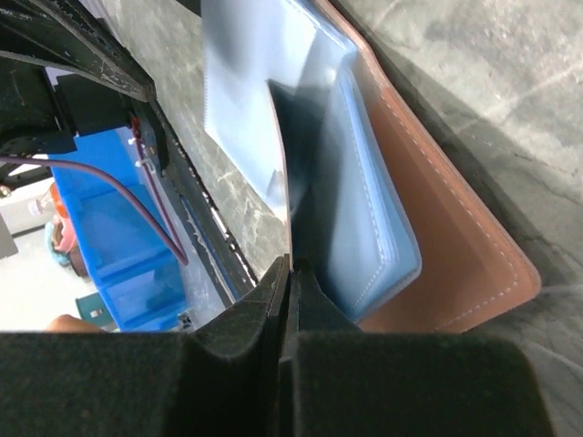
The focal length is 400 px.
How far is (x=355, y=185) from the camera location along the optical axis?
9.9cm

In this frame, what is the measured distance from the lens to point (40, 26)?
0.143 meters

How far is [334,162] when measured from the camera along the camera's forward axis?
11.0 cm

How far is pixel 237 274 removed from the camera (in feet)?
1.062

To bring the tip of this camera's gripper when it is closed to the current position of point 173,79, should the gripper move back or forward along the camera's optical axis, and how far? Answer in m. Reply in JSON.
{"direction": "forward", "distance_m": 0.144}

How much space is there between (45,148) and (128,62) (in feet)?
1.007

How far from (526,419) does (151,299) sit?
0.663m

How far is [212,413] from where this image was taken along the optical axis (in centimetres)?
4.4

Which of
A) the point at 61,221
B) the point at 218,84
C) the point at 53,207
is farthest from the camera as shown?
the point at 61,221

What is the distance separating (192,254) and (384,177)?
1.282 feet

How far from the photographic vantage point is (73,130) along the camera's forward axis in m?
0.403

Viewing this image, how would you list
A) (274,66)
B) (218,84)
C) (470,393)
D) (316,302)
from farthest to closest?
(218,84), (274,66), (316,302), (470,393)

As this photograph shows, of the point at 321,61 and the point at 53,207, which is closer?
the point at 321,61

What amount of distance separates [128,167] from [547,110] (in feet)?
2.156

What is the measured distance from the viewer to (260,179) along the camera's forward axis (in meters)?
0.174

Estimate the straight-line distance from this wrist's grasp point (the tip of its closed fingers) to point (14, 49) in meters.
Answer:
0.132

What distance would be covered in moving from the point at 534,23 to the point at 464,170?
34 millimetres

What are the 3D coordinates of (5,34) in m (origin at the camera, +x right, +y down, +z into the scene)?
(-0.106, -0.068, 0.149)

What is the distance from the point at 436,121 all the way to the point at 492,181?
20 mm

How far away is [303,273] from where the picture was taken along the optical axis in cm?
12.2

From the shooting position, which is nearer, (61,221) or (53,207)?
(53,207)

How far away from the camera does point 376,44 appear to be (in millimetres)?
104

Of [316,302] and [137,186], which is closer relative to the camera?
[316,302]

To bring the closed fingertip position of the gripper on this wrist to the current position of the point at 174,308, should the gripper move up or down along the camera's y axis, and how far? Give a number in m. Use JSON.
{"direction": "down", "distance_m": 0.137}

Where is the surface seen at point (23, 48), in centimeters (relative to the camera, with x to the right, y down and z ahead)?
(-10.1, -6.4, 15.1)

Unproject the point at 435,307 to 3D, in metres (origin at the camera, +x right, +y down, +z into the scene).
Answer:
(0.040, 0.025, 0.108)

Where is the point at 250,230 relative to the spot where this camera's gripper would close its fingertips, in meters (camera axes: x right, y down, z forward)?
(-0.026, -0.010, 0.104)
